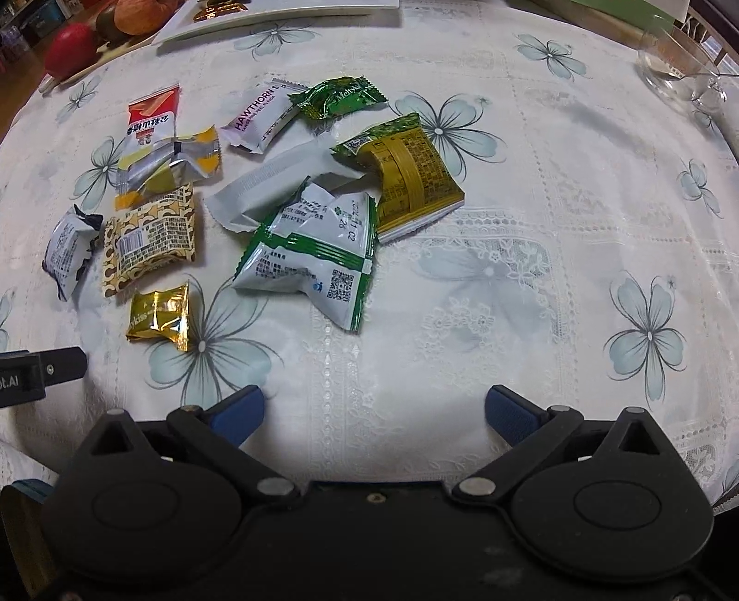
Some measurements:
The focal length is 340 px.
Is the green-and-white packet located at (314,254) nearer than 24 cm to the camera or not? Yes or no?
yes
Find the difference in distance from the camera, the green-and-gold packet located at (406,170) versus the point at (551,429). Give it in centimeters. Reply in plain English.
8.0 cm farther.
Distance from the green-and-gold packet located at (406,170) to the green-and-white packet located at (314,254)? Give it in centimeters. Reply in plain English.
Estimated: 6.0 cm.
Is the plain white wrapper located at (272,186) nearer to the point the photo was taken from than the point at (597,47)? Yes or no?
yes
the point at (331,45) or the point at (605,407) nearer to camera
Reply in plain English.
The point at (605,407) is nearer the lens.
Check: the point at (657,380) nearer than 30 cm to camera? Yes or no?
yes
Straight-line distance, the plain white wrapper located at (272,186) to the point at (597,47)? Give it in centimeters. Reply in plain English.
That's roughly 39.0 cm.
Calculate the distance from the point at (261,130) to the point at (657,380). Give it in centimeters. Reply in plain English.
Straight line: 28.4 cm.
